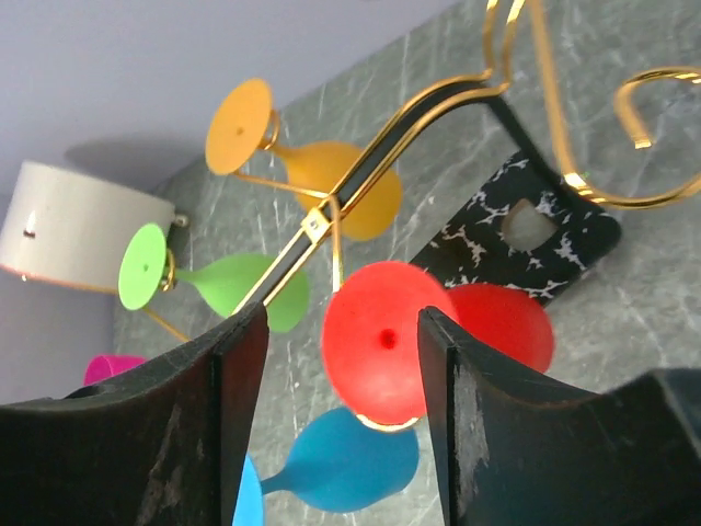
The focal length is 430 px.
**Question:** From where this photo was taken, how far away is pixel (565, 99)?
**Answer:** 18.3in

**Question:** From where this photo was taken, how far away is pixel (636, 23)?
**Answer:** 17.2in

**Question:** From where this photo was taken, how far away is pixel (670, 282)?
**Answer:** 15.2in

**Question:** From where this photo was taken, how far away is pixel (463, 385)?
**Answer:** 3.3in

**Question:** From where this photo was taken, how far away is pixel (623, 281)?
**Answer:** 16.0in

